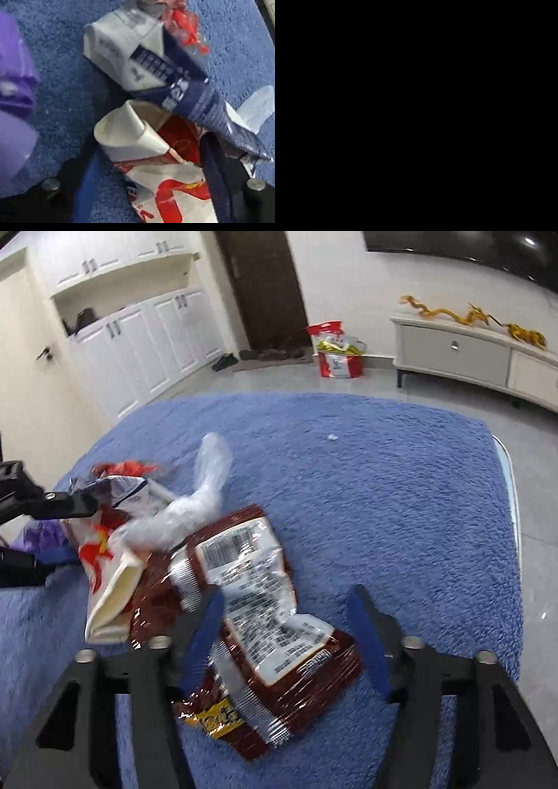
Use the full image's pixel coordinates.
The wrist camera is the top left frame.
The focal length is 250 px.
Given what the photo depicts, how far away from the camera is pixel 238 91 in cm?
22.3

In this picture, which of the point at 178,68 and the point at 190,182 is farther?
the point at 190,182

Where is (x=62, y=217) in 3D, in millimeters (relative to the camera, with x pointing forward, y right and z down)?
(72, -25, 35)

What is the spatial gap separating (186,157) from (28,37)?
0.097 meters

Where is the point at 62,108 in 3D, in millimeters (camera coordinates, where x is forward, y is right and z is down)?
(111, -35, -1)

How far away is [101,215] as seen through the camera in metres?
0.126

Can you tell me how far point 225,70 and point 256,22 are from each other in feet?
0.346

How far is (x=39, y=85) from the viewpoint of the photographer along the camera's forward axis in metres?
0.104

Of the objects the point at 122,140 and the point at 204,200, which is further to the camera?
the point at 204,200

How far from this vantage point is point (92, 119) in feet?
0.401

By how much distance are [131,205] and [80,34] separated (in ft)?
0.329

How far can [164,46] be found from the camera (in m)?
0.086

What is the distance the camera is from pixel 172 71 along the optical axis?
90 mm

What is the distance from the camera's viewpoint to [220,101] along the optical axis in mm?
104

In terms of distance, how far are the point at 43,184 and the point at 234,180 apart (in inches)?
2.72

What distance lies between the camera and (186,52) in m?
0.090

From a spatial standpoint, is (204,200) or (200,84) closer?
(200,84)
